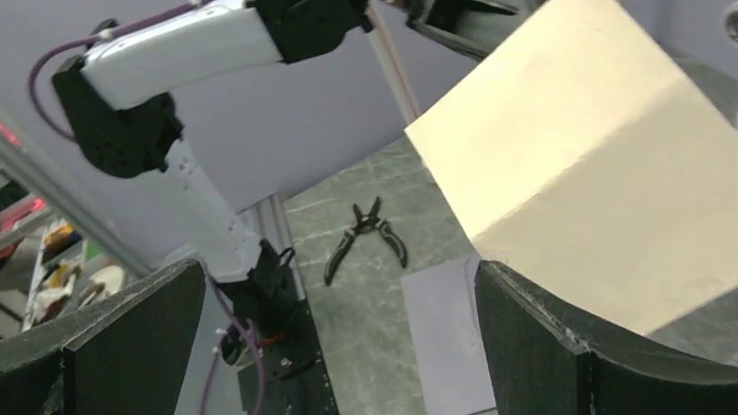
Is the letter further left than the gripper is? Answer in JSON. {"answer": false}
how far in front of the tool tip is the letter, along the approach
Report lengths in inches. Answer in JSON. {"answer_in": 2.5}
